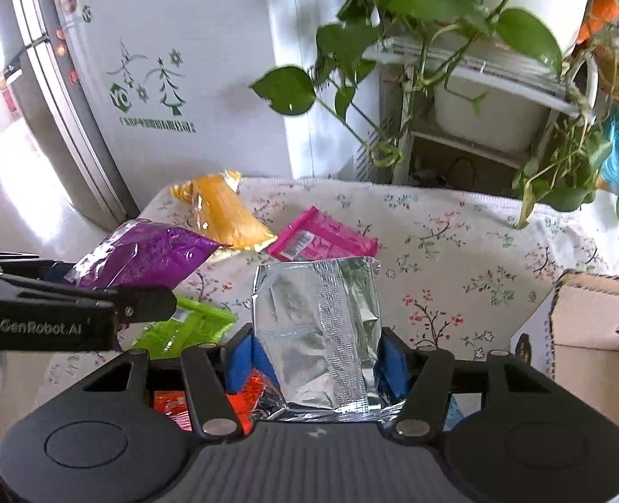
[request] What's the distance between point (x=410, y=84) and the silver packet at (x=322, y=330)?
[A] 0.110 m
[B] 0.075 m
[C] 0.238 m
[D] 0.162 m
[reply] C
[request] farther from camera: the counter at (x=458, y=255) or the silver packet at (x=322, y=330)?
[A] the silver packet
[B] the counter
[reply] B
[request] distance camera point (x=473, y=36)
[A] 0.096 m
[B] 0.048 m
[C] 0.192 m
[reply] C
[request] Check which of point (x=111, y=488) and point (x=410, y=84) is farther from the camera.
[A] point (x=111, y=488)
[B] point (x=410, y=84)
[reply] B
